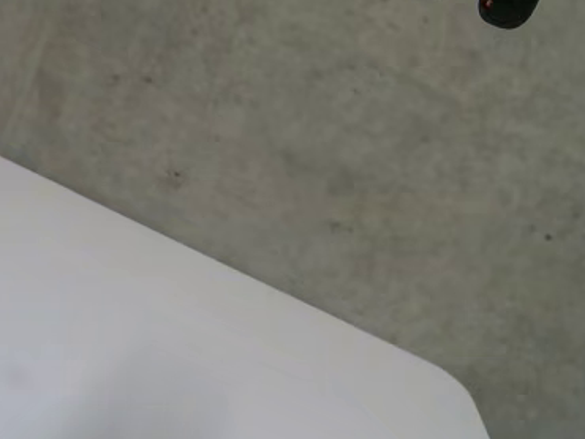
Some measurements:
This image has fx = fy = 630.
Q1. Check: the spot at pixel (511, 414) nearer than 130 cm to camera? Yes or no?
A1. yes

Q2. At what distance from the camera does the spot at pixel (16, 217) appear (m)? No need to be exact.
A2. 0.63 m

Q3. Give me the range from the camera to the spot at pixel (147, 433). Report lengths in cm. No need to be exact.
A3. 46 cm

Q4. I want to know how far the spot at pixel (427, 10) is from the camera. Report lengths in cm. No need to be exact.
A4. 68 cm

